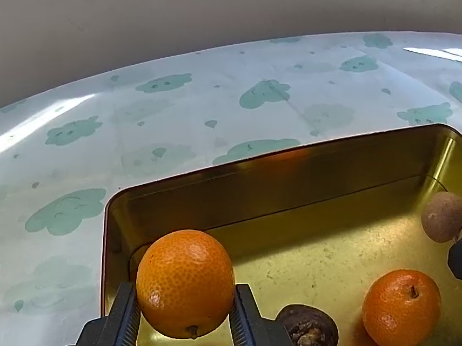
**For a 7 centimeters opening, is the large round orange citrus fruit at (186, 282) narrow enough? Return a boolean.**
True

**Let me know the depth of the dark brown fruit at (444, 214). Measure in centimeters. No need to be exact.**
12 centimeters.

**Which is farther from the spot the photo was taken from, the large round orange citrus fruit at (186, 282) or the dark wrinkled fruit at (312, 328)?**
The dark wrinkled fruit.

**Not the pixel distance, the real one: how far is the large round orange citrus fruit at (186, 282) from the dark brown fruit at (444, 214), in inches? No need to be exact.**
5 inches.

